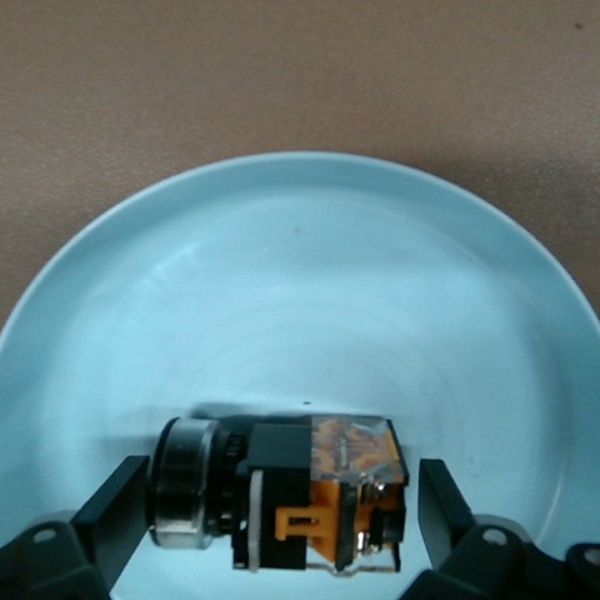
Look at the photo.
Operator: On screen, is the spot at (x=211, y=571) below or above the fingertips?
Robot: below
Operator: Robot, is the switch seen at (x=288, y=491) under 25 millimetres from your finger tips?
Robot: no
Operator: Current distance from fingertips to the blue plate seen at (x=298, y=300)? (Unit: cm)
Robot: 6.8
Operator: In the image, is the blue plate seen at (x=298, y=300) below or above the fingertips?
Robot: above
